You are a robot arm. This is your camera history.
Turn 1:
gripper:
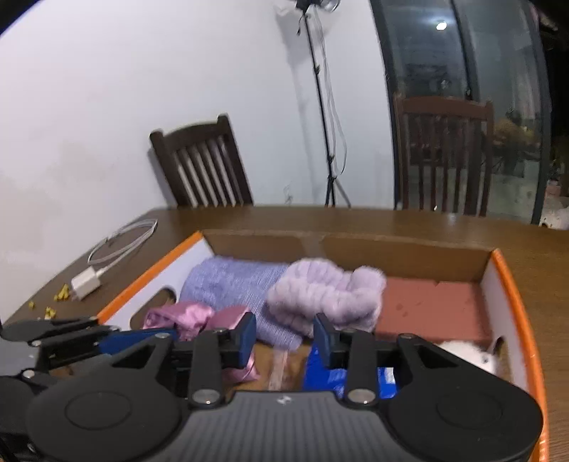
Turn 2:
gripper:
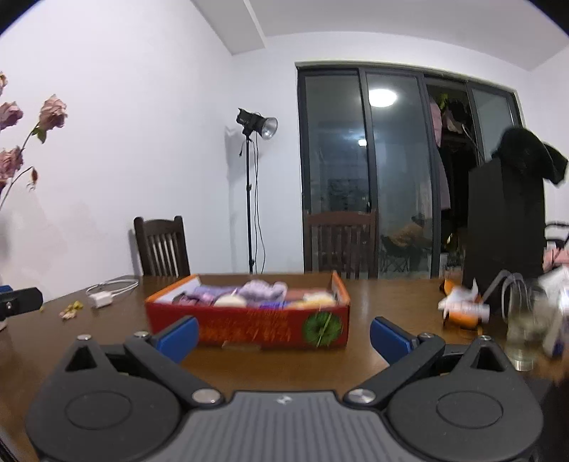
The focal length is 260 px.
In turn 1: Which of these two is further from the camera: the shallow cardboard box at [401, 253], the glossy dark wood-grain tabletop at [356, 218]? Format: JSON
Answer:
{"value": "glossy dark wood-grain tabletop"}
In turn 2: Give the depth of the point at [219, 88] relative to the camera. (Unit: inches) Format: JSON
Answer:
{"value_in": 70.1}
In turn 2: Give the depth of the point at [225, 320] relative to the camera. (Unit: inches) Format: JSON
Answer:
{"value_in": 14.9}
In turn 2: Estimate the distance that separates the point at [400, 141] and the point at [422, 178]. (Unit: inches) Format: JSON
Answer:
{"value_in": 14.7}
